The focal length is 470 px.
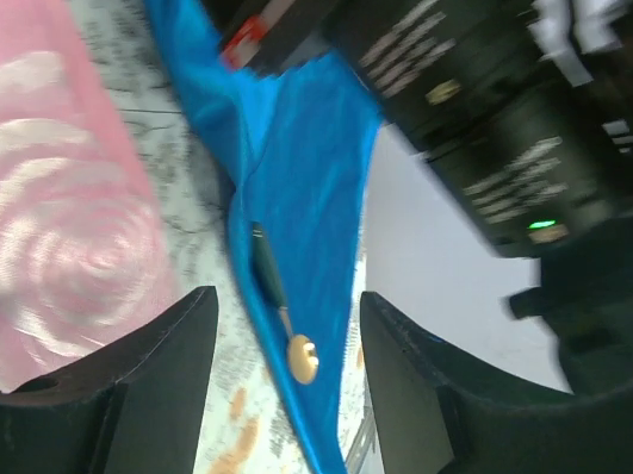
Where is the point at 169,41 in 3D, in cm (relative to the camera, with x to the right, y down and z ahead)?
(-6.8, -9.0, 21.2)

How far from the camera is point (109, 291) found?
170 millimetres

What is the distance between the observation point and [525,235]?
0.539ft

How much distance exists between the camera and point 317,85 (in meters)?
0.40

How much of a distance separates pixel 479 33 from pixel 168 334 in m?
0.12

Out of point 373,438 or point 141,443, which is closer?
point 141,443

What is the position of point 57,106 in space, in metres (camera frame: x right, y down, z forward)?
(-0.091, -0.046, 0.159)

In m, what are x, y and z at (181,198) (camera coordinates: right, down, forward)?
(-0.071, -0.020, 0.243)

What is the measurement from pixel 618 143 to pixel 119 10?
195 millimetres

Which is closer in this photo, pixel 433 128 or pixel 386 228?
pixel 433 128

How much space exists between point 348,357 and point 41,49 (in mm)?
508

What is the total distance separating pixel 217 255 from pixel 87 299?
122 millimetres

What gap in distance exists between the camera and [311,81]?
1.280ft

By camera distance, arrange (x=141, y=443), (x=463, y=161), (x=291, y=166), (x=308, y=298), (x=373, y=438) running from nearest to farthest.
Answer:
(x=141, y=443), (x=463, y=161), (x=291, y=166), (x=308, y=298), (x=373, y=438)

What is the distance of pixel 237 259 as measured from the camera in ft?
0.96

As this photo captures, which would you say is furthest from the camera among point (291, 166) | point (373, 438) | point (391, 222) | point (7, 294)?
point (373, 438)

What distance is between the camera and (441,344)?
0.323 ft

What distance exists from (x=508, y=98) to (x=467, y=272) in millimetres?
502

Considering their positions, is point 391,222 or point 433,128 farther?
point 391,222

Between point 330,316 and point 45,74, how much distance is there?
385 millimetres

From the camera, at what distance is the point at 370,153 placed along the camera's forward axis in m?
0.55

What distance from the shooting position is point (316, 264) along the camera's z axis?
1.438 ft

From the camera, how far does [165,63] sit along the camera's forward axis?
0.22 m
